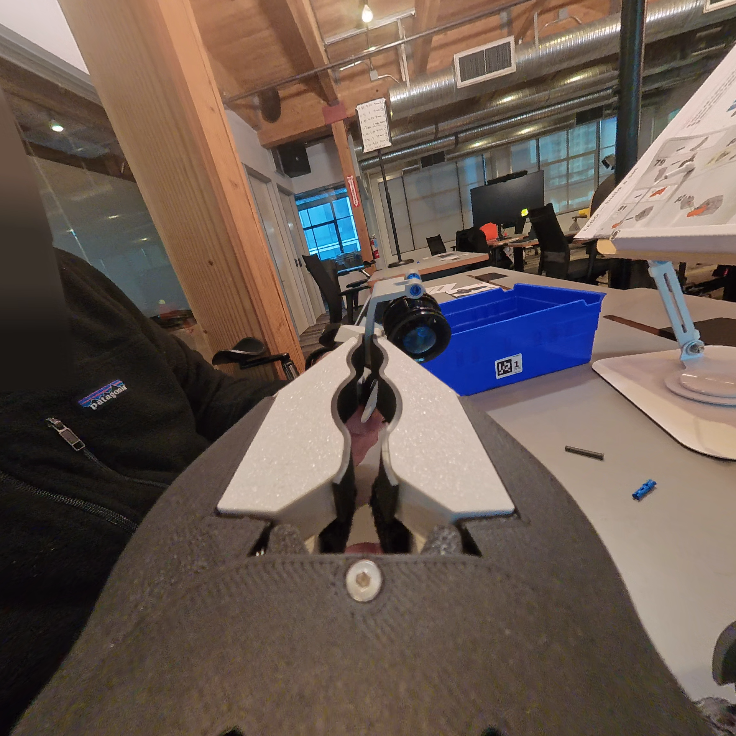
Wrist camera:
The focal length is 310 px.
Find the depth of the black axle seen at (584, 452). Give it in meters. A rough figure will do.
0.30 m.
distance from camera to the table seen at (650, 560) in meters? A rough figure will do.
0.20 m.
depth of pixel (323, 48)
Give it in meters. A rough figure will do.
3.51 m.
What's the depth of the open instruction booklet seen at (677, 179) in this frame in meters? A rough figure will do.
0.35 m.
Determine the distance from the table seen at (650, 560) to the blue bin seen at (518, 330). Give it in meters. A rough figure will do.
0.28 m.
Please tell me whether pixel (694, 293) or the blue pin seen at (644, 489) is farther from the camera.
Pixel (694, 293).
